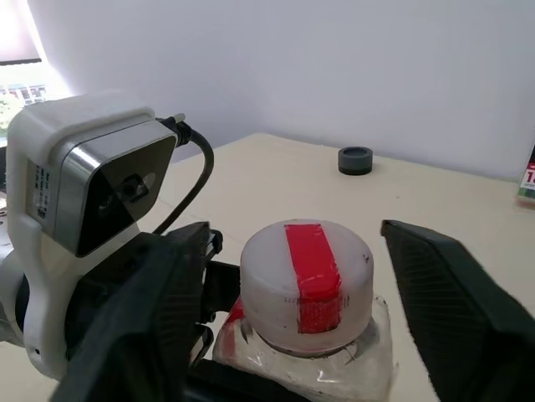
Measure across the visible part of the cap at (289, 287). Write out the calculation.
Physical size ≈ 3.5 cm
Edges: (241, 287), (372, 287)
Size in the image = 372 - 241 = 131 px
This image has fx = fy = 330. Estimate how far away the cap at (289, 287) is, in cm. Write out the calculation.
Distance = focal length · physical size / size in the image = 330 · 3.5 / 131 = 8.8 cm
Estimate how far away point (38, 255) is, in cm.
11.5
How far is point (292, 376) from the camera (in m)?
0.092
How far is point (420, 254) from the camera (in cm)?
7.9
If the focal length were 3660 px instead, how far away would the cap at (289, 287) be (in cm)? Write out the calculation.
Distance = focal length · physical size / size in the image = 3660 · 3.5 / 131 = 97.8 cm
